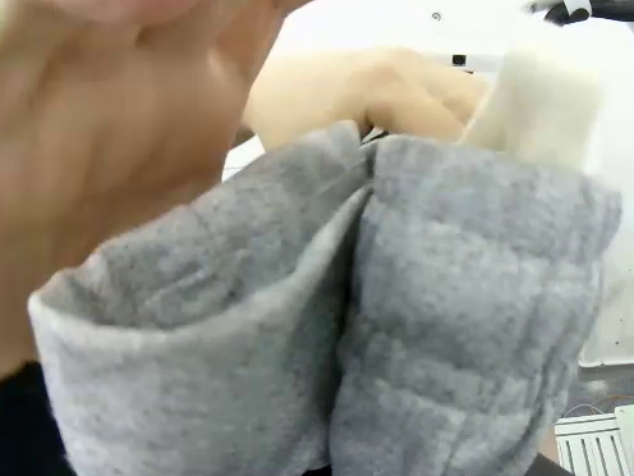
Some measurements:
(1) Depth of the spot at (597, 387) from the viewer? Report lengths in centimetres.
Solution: 161.7 cm
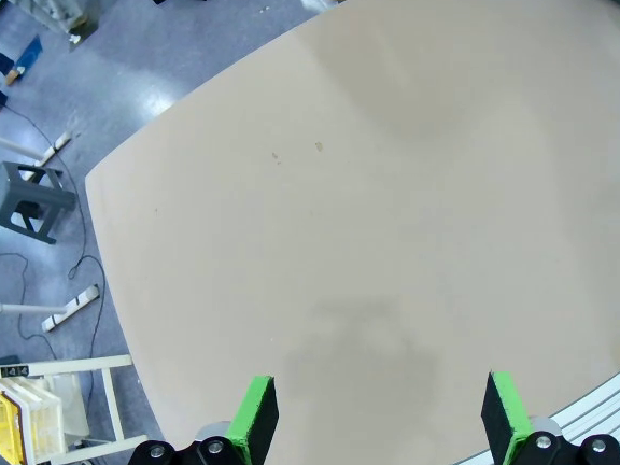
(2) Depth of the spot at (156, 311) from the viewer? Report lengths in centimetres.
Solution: 50.1 cm
